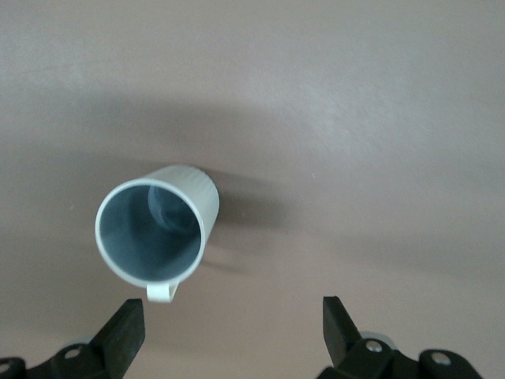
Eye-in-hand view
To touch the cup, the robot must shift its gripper 87mm left, 12mm up and 145mm forward.
